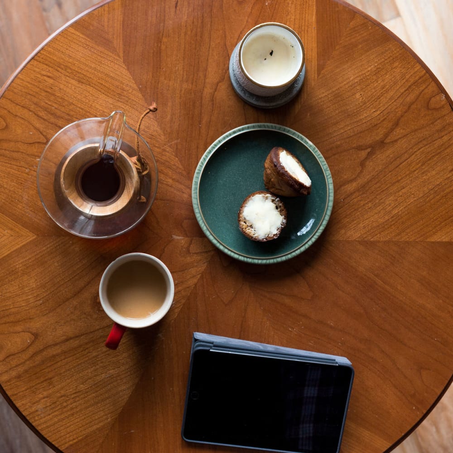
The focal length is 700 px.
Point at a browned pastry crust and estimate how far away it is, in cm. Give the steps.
Position in the image: (249, 225)
Edge pixels: (242, 233), (282, 201)
Apparent size = sqrt((282 - 242)^2 + (233 - 201)^2) = 51 px
Physical size: about 6.2 cm
Depth = focal length * physical size / apparent size = 700 * 6.2 / 51 = 85.1 cm
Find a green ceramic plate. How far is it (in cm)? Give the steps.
Position in the image: (245, 179)
Edge pixels: (200, 160), (324, 228)
Apparent size = sqrt((324 - 200)^2 + (228 - 160)^2) = 141 px
Physical size: about 17.3 cm
Depth = focal length * physical size / apparent size = 700 * 17.3 / 141 = 85.9 cm
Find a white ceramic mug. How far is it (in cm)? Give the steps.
Position in the image: (135, 293)
Edge pixels: (108, 347), (153, 256)
Apparent size = sqrt((153 - 108)^2 + (347 - 256)^2) = 102 px
Physical size: about 12.1 cm
Depth = focal length * physical size / apparent size = 700 * 12.1 / 102 = 83.0 cm
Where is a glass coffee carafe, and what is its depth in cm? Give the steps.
Position in the image: (97, 177)
Edge pixels: (77, 235), (121, 112)
Apparent size = sqrt((121 - 77)^2 + (235 - 112)^2) = 131 px
Physical size: about 15.4 cm
Depth = focal length * physical size / apparent size = 700 * 15.4 / 131 = 82.3 cm
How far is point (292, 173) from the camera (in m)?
0.836
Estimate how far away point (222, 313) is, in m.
0.854
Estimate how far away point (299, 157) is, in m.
0.860
